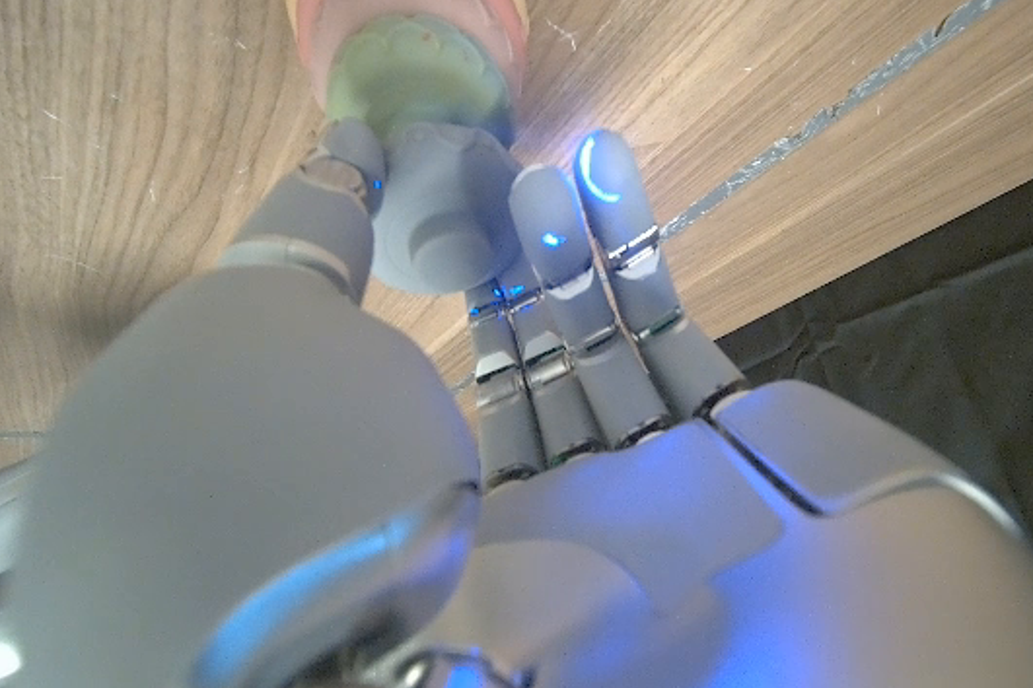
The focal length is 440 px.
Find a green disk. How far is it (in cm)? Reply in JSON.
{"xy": [417, 82], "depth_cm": 13.3}
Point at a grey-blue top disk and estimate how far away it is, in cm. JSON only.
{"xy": [430, 218], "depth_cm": 12.3}
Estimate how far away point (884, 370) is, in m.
0.455
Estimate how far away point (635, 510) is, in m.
0.067
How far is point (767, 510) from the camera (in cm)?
6.2
